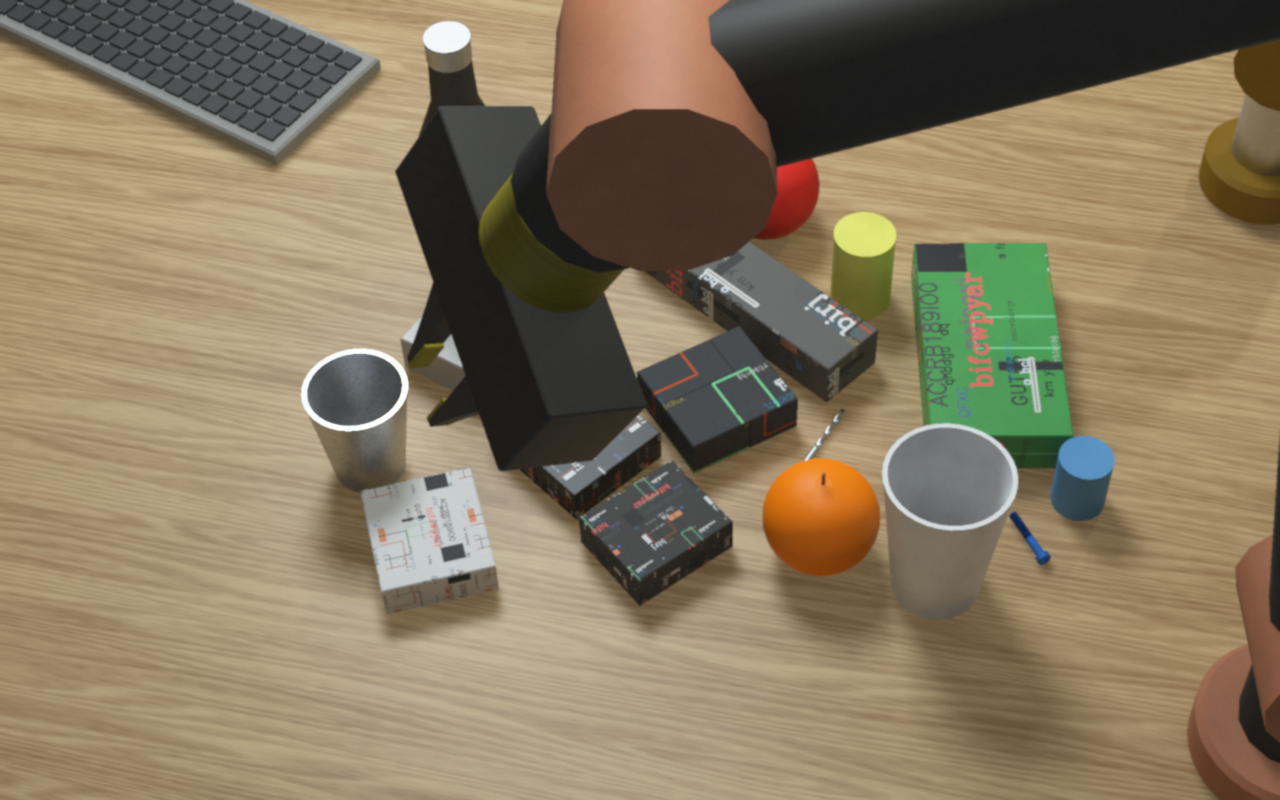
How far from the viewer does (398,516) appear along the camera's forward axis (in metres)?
1.348

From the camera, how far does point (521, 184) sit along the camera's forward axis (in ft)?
2.813

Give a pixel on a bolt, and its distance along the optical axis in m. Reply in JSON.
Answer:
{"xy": [1030, 539], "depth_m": 1.346}

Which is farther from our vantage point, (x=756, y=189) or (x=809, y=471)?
(x=809, y=471)

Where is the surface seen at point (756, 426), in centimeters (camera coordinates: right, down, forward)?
(7.8, 1.8, 139.5)

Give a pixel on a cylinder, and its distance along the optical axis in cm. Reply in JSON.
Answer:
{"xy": [1082, 478], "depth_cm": 132.9}

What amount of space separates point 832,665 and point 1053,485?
7.76 inches

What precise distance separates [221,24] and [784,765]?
80.0 cm

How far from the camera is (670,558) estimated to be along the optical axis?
1.318 metres

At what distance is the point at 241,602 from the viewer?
1.341 m

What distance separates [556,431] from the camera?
2.906 ft

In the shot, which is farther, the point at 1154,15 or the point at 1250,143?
the point at 1250,143

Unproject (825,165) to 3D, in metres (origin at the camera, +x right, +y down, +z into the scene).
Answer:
(0.141, -0.178, 1.583)

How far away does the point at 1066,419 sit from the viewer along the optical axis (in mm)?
1372

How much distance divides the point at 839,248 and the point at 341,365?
0.351 meters

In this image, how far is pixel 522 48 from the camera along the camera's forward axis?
167.9 cm

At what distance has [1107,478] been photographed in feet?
4.383

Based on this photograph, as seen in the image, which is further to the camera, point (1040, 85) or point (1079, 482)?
point (1079, 482)

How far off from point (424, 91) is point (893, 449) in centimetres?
57.5
